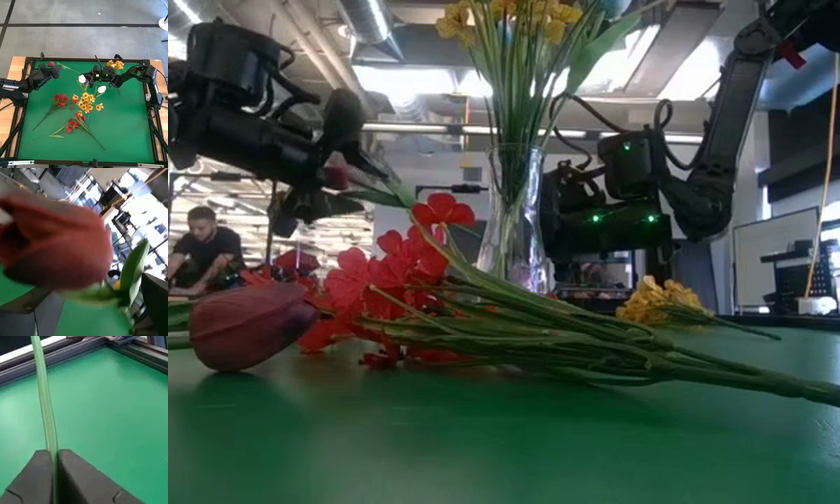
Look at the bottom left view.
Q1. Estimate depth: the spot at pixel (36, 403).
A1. 0.406 metres

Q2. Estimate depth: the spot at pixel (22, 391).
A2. 0.453 metres

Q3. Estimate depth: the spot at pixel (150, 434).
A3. 0.295 metres

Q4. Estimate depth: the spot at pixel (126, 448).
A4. 0.284 metres

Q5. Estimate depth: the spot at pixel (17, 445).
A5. 0.323 metres

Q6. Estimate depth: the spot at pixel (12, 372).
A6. 0.494 metres

